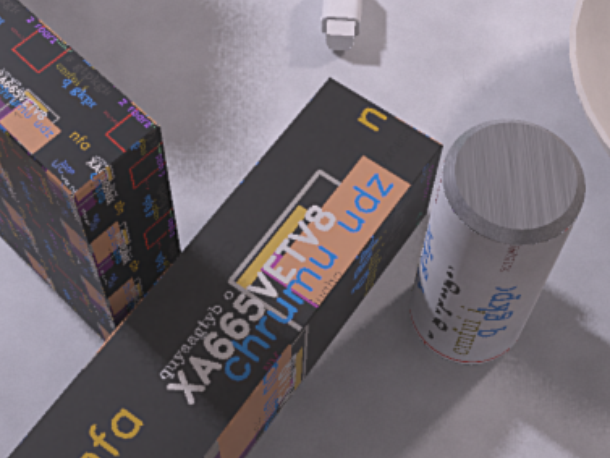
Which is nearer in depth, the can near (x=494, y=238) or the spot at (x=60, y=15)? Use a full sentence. Between the can near (x=494, y=238) and the spot at (x=60, y=15), the one closer to the camera is the can near (x=494, y=238).
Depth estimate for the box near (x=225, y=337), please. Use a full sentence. The z-distance from the camera to the box near (x=225, y=337) is 46.9 cm.
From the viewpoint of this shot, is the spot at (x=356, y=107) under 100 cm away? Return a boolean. true
